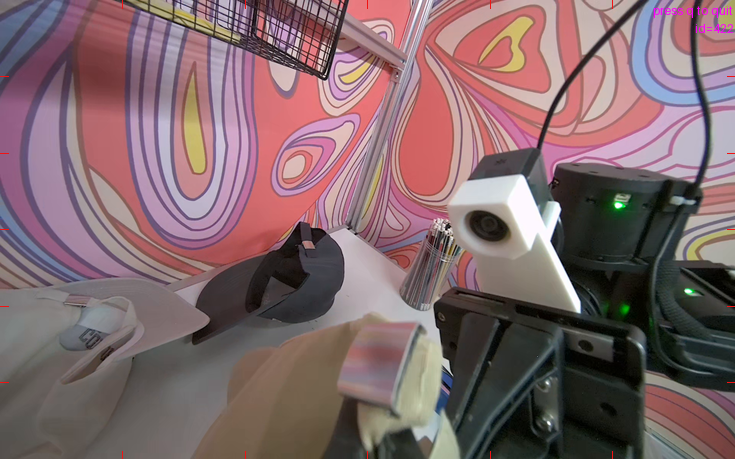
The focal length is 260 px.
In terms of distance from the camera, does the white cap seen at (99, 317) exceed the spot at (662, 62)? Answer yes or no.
No.
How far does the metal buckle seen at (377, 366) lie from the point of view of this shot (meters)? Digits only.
0.074
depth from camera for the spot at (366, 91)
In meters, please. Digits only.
0.640
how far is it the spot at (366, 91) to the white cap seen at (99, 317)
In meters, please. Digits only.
0.628
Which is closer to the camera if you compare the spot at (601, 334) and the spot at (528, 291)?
spot at (601, 334)
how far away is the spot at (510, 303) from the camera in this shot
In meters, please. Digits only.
0.154
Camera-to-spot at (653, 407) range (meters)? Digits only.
0.520
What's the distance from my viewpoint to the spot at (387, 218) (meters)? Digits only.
0.791
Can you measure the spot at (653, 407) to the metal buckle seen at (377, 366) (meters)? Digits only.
0.790
